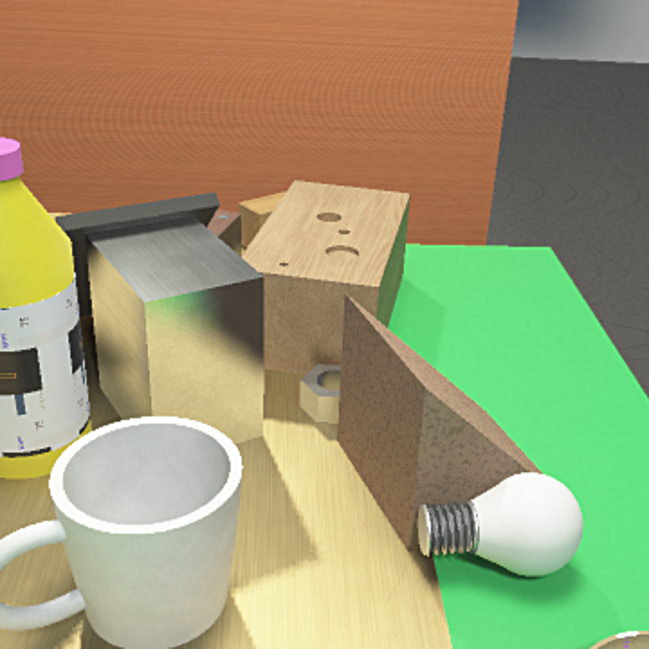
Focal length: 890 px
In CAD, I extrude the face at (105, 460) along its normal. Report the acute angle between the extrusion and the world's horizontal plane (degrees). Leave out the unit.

4

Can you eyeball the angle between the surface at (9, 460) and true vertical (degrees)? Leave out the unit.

1

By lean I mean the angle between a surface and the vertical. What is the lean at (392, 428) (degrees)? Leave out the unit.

0

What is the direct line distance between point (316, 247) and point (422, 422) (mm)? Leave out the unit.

228

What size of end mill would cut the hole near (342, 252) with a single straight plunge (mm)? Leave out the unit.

23

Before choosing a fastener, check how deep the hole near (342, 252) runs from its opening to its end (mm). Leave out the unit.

4

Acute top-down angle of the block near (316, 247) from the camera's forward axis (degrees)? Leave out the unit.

10

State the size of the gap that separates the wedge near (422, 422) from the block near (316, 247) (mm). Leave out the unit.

54

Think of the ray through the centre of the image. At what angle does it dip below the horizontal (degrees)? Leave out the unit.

29

